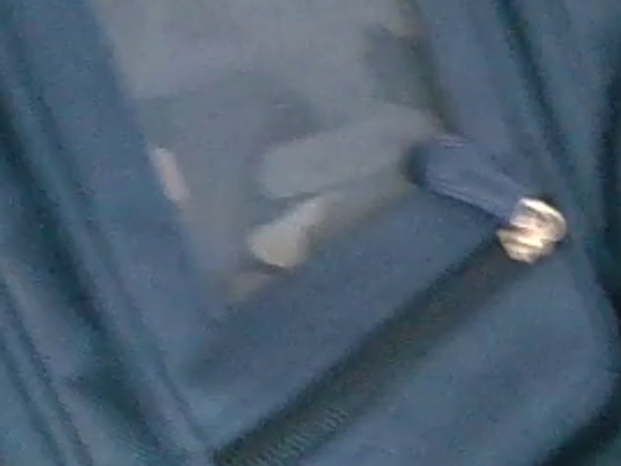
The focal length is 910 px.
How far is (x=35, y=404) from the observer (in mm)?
162

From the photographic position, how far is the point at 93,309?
0.168 m

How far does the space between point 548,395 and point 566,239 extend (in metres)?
0.041

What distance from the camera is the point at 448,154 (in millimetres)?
216

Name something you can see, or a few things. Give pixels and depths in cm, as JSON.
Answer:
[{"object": "student bag", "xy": [265, 137], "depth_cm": 18.9}]

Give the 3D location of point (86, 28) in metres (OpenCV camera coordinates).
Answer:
(-0.042, -0.038, 0.166)

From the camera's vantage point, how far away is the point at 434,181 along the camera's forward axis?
21.3cm

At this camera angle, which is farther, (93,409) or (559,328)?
(559,328)

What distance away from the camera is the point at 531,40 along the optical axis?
234 mm

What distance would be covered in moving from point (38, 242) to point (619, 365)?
14.6cm

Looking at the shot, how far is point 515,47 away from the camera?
0.761ft

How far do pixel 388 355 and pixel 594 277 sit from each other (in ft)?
0.233

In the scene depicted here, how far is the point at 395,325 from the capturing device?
0.197m

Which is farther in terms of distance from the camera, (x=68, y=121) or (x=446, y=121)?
(x=446, y=121)

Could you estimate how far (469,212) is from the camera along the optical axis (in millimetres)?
219

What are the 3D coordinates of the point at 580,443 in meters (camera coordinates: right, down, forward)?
(0.063, 0.050, 0.220)

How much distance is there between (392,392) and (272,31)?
0.263 feet
